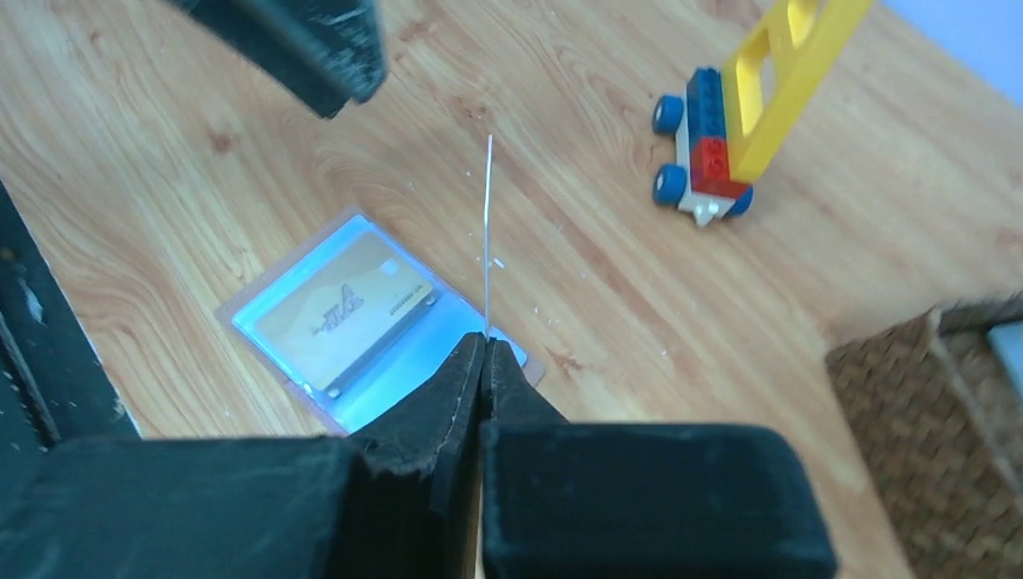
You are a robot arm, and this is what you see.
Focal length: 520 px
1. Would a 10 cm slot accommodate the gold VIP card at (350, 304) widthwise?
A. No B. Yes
B
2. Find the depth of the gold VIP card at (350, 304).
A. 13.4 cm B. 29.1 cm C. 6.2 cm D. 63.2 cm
B
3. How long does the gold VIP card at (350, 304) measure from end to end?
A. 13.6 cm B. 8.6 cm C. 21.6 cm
B
